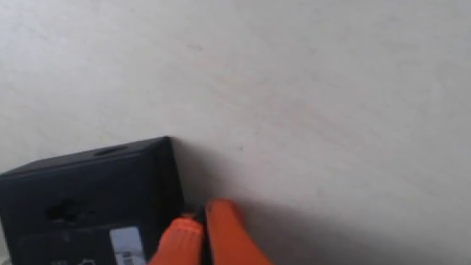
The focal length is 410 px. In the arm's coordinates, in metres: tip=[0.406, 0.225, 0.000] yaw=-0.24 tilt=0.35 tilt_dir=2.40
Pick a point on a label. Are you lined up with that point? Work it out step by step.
Label: at (128, 247)
Where the gripper would land: (217, 225)
Gap right in the image ≈ -0.015 m
Gap up in the image ≈ 0.006 m, after correcting for the viewing angle (in raw pixels, the point is below the landing spot)
Image right, in the arm's axes = (cos(yaw), sin(yaw)) = (cos(-0.24), sin(-0.24)) = (0.971, -0.238)
Image up, in the arm's axes = (-sin(yaw), cos(yaw)) = (0.238, 0.971)
Move = gap right × image right + gap up × image up = -0.015 × (0.971, -0.238) + 0.006 × (0.238, 0.971) = (-0.013, 0.009) m
Goal = tip + move = (0.406, 0.225) + (-0.013, 0.009) = (0.393, 0.234) m
Length of the move = √((-0.013)² + 0.009²) = 0.016 m
Lined up (within 0.02 m)? 0.016 < 0.02, so yes
